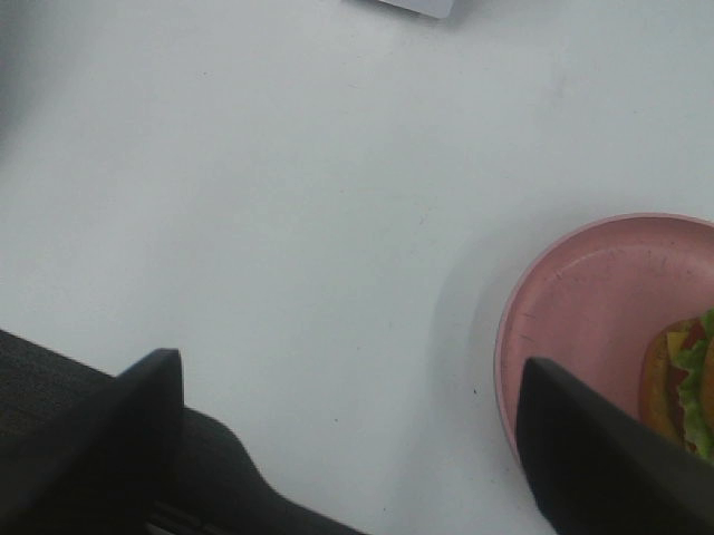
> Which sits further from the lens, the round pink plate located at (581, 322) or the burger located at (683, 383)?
the round pink plate
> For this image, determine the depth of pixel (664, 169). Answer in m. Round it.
0.38 meters
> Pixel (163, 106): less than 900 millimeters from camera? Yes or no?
yes
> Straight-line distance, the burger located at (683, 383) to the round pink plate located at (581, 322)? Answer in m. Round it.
0.07 meters
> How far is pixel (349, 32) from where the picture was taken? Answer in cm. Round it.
42 centimeters
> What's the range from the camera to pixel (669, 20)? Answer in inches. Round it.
17 inches
